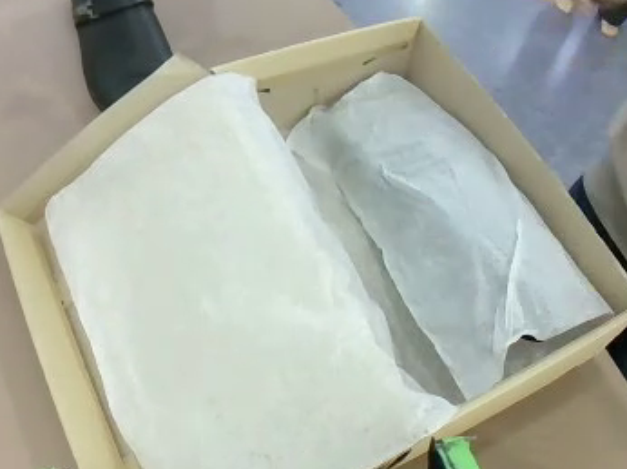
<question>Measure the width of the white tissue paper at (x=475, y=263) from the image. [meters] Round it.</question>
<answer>0.13 m</answer>
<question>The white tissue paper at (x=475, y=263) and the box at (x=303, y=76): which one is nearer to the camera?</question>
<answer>The white tissue paper</answer>
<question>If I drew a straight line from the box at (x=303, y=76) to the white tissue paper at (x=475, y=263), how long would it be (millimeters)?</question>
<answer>224 mm</answer>
